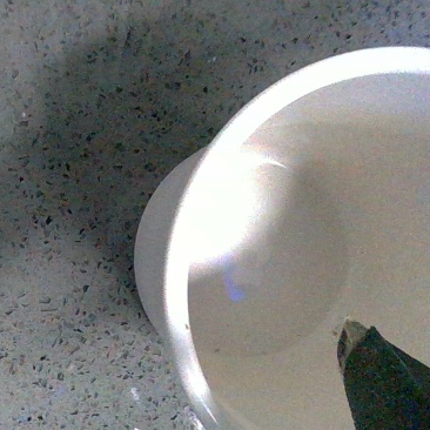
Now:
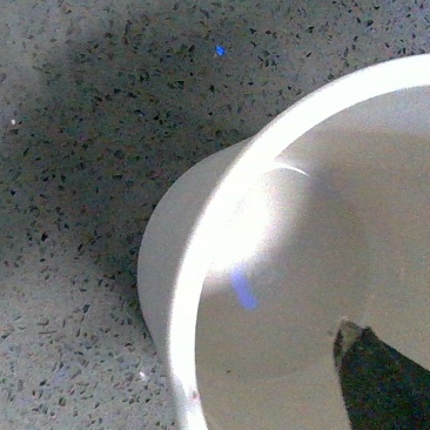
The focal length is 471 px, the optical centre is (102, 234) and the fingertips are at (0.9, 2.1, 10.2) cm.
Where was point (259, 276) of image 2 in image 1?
[245, 263]
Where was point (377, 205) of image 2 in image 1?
[355, 198]
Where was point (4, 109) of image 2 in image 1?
[15, 103]
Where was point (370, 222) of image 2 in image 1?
[349, 215]
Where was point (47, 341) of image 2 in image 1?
[48, 318]
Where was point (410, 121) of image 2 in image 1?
[372, 114]
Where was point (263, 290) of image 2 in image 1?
[250, 276]
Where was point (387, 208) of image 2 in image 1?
[364, 201]
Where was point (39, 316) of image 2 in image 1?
[41, 295]
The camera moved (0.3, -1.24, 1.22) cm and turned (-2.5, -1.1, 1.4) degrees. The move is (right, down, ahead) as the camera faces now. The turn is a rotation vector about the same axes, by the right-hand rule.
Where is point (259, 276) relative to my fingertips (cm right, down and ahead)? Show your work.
In image 1: (245, 263)
Lens distortion: small
Corrected for the turn = (245, 263) rotated by (2.5, 1.1, -1.4) degrees = (255, 239)
Shift in y = 239 - 276 = -37 px
Pixels from centre = 239 - 234 = 5 px
Depth = (focal length * move down - pixels from centre * move ahead) / shift = (471 * (-1.24) - 5 * 1.22) / (-37) = (-584.04 - 6.1) / (-37) = -590.14 / (-37) = 15.9 cm
Right of the camera = (x - centre x) * depth / focal length = (259 - 102) * 15.9 / 471 = 5.3 cm
Down from the camera = (y - centre y) * depth / focal length = (276 - 234) * 15.9 / 471 = 1.4 cm
From the fingertips = (right, down, depth) - fingertips = (5.3, 1.4, 15.9) - (0.9, 2.1, 10.2) = (4.4, -0.7, 5.7) cm
Is that point where the fingertips would close? no
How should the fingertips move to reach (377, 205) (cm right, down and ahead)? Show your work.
In image 1: (355, 198)
Lens distortion: small
Corrected for the turn = (355, 198) rotated by (2.5, 1.1, -1.4) degrees = (367, 170)
Shift in y = 170 - 205 = -35 px
Pixels from centre = 170 - 234 = -64 px
Depth = (focal length * move down - pixels from centre * move ahead) / shift = (471 * (-1.24) - (-64) * 1.22) / (-35) = (-584.04 - (-78.08)) / (-35) = -505.96 / (-35) = 14.5 cm
Right of the camera = (x - centre x) * depth / focal length = (377 - 102) * 14.5 / 471 = 8.5 cm
Down from the camera = (y - centre y) * depth / focal length = (205 - 234) * 14.5 / 471 = -0.9 cm
From the fingertips = (right, down, depth) - fingertips = (8.5, -0.9, 14.5) - (0.9, 2.1, 10.2) = (7.6, -3.0, 4.3) cm
Is that point where the fingertips would close? no
